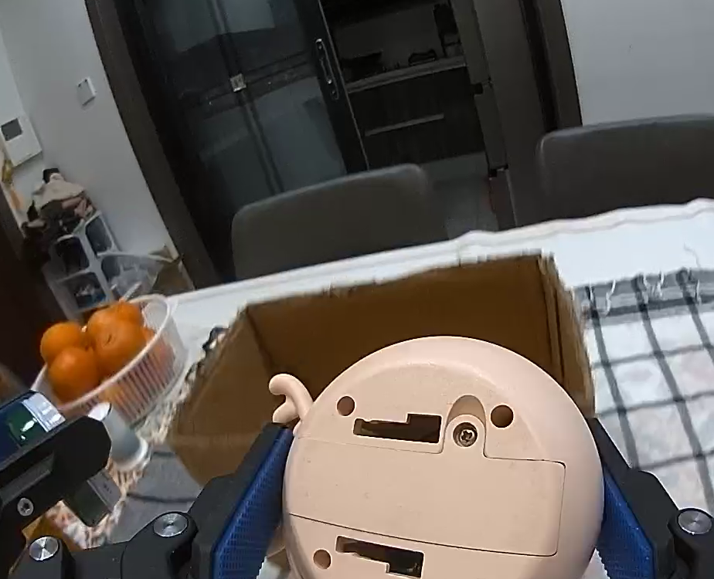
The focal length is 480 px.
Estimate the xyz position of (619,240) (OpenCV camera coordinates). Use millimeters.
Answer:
(341, -67, 554)

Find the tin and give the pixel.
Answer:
[25,429]

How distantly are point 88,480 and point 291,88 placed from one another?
5.295 feet

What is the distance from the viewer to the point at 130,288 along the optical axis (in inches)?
69.35

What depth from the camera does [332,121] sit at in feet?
5.122

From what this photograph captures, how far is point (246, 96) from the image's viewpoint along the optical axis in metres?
1.594

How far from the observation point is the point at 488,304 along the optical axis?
12.84 inches

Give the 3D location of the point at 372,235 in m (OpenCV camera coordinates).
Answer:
(0.023, -0.086, 0.752)

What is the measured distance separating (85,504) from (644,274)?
21.67 inches

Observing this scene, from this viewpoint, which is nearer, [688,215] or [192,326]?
[688,215]

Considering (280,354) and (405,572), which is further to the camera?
(280,354)

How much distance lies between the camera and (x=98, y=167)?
1741mm

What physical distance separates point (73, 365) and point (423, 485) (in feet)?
1.826

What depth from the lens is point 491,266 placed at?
31.1 centimetres

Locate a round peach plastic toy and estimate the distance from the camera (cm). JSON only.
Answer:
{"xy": [442, 491], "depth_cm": 8.1}

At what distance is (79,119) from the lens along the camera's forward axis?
163.4 cm

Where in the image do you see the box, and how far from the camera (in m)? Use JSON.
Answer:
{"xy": [392, 313], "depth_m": 0.345}

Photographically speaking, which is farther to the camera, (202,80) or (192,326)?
(202,80)

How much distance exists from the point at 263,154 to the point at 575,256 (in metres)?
1.386

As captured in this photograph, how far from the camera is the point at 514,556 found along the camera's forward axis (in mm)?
71
